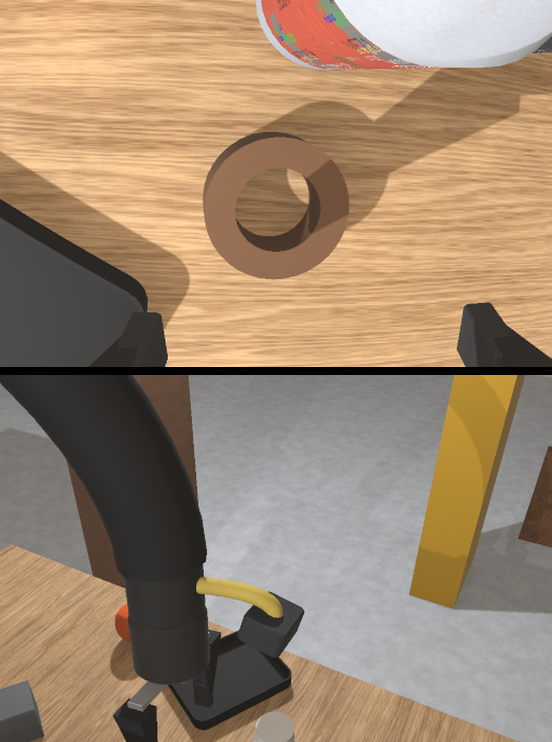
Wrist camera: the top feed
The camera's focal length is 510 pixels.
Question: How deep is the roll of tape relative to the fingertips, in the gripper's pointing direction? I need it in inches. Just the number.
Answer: 2.1

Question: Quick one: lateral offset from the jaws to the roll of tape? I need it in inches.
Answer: left by 0.3

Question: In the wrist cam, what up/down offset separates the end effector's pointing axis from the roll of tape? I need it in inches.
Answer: up by 0.3

